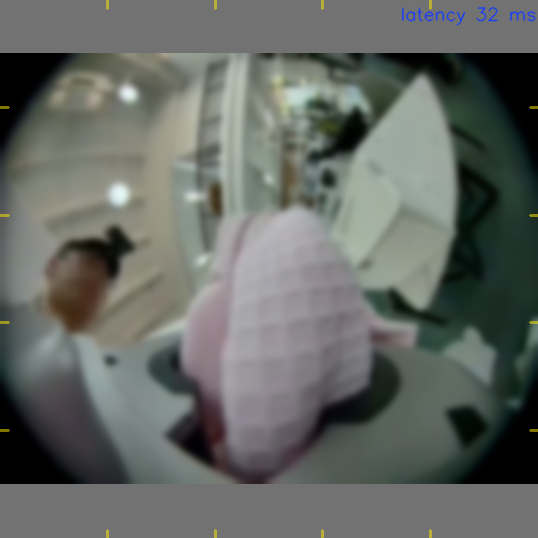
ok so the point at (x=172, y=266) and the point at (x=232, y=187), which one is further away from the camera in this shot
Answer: The point at (x=172, y=266)
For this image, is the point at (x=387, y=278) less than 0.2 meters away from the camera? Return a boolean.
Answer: False
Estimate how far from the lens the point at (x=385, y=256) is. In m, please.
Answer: 0.22 meters
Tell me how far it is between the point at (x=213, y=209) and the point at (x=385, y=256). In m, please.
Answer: 3.91 meters
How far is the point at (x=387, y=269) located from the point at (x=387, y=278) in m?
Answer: 0.06 meters
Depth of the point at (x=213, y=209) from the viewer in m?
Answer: 3.29 meters
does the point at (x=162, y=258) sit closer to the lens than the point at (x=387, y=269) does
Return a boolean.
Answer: False
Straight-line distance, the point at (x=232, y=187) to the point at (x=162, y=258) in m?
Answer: 3.97 meters
